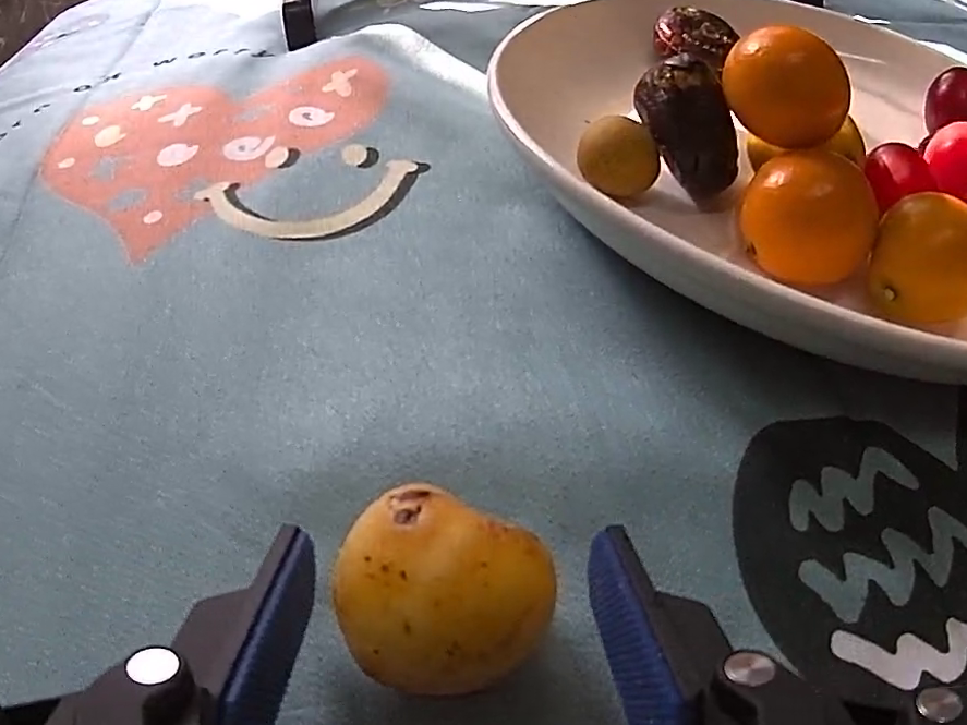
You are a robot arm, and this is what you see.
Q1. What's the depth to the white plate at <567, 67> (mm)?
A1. I'd estimate 251 millimetres.

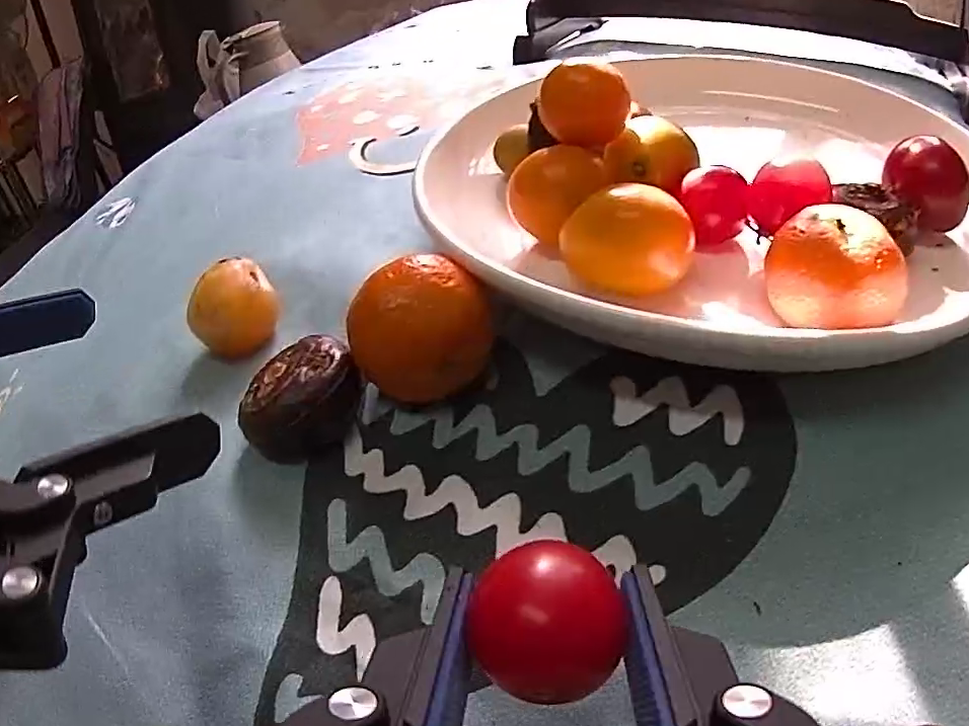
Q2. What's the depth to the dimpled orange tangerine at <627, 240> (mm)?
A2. I'd estimate 182 millimetres.

